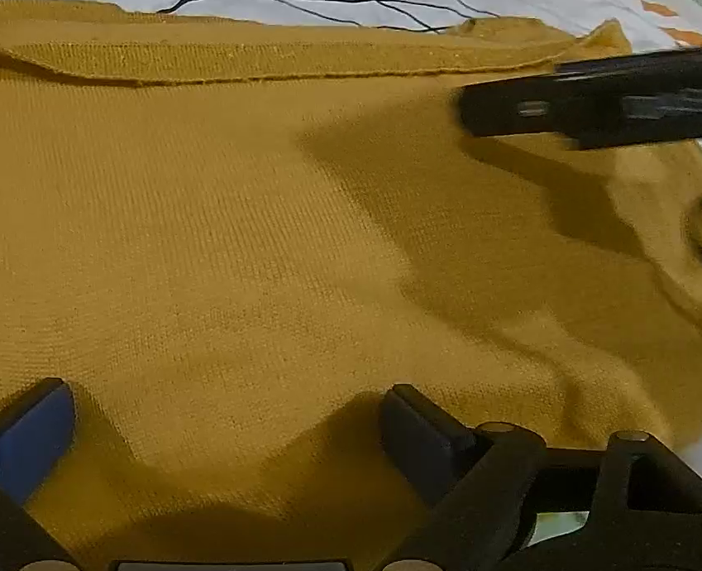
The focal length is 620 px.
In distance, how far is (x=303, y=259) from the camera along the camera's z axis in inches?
6.91

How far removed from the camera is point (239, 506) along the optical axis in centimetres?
12.5

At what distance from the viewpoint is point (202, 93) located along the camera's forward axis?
0.205 m

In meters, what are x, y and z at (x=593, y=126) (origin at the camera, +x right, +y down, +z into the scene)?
(0.072, -0.044, 0.165)

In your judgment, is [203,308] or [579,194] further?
[579,194]

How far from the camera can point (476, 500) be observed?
0.271 ft

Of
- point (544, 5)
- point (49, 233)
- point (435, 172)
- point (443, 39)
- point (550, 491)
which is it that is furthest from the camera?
point (544, 5)

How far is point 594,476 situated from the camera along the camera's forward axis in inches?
3.54

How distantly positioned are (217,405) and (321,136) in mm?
108

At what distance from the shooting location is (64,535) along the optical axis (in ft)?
0.350

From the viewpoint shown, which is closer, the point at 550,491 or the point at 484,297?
the point at 550,491

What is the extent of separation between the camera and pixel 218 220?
6.79 inches

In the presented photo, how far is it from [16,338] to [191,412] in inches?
1.77

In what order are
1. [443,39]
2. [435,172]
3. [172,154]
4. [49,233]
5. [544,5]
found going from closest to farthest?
[49,233] < [172,154] < [435,172] < [443,39] < [544,5]

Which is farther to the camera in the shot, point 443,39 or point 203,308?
point 443,39

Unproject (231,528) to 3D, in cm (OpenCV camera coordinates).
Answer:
(-2.4, 5.1, 12.1)

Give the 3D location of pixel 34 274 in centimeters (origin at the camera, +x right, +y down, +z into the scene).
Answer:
(-7.8, -0.2, 13.9)

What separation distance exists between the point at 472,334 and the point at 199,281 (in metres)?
0.081

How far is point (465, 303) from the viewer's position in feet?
0.617

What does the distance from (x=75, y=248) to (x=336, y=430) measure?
0.081m

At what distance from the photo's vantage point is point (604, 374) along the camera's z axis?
19.0 centimetres

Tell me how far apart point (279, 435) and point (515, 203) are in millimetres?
133

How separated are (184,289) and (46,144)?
6.6 centimetres
